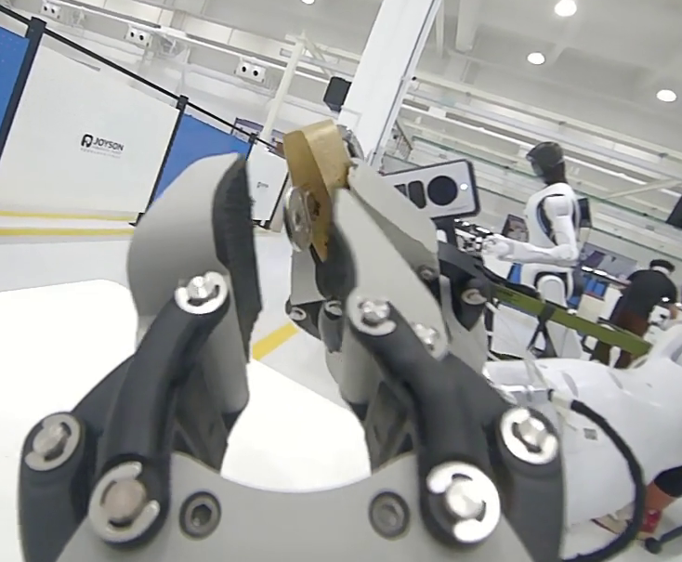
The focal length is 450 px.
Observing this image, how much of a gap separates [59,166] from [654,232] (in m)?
7.90

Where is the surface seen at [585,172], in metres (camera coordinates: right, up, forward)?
(3.827, 1.678, 6.906)

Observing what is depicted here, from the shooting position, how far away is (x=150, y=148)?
321.5cm

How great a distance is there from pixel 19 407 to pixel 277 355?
77.09 inches

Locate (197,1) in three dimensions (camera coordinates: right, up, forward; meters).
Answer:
(-2.350, 4.557, 6.484)

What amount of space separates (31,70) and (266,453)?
2523mm

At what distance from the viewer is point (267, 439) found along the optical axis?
555mm

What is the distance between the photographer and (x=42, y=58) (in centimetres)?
207.9

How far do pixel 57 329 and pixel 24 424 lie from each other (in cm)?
19.1

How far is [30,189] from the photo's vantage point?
241.9 centimetres

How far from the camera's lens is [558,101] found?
645.9cm

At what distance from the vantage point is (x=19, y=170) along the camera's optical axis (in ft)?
7.52

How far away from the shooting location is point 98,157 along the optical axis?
109.38 inches

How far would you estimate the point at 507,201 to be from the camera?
6.86 meters

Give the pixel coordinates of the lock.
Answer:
(314,165)
